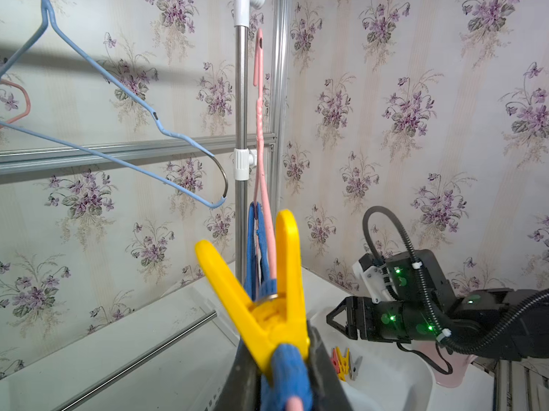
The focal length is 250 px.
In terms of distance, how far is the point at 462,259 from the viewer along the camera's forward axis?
1.920ft

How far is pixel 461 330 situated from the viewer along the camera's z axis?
0.971 feet

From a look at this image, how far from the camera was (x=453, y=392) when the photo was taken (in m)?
0.49

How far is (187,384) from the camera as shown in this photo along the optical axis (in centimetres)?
49.0

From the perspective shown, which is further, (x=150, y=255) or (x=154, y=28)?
(x=150, y=255)

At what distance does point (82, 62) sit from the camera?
485 mm

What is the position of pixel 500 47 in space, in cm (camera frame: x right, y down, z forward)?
(44.7, -29.3, 46.3)

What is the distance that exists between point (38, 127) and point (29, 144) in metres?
0.03

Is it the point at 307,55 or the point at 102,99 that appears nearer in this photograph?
the point at 102,99

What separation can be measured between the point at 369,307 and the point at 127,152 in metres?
0.56

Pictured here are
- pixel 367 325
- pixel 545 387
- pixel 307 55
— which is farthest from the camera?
pixel 307 55

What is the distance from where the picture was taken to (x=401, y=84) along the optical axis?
0.59m

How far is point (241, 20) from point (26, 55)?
384 mm

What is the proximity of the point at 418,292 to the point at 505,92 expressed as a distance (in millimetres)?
439

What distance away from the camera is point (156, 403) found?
45.7 centimetres

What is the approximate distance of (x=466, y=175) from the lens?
0.55 meters

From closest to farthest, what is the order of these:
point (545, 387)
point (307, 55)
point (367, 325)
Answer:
point (367, 325) → point (545, 387) → point (307, 55)

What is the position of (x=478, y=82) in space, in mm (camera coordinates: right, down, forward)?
(430, -243, 497)

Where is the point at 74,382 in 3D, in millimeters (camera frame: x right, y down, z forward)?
(-376, 312, 487)

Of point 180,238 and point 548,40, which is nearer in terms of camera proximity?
point 548,40

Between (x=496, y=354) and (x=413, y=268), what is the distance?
11.8cm

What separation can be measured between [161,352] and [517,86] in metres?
0.88

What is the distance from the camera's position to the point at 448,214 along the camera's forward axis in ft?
1.92
